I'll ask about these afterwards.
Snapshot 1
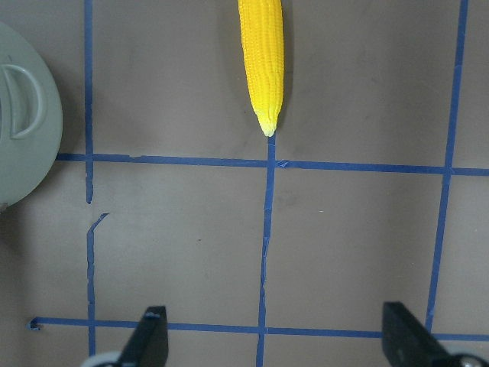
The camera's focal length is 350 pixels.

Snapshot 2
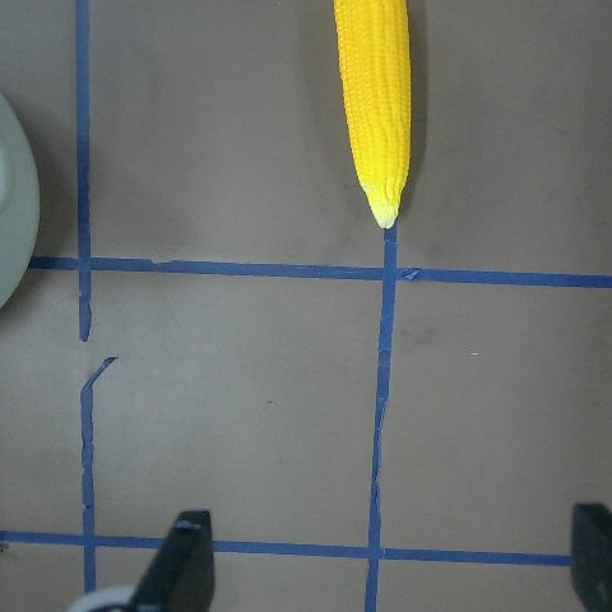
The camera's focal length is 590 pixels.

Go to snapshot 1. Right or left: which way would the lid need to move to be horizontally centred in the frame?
right
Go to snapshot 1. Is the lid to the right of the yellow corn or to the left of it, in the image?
left
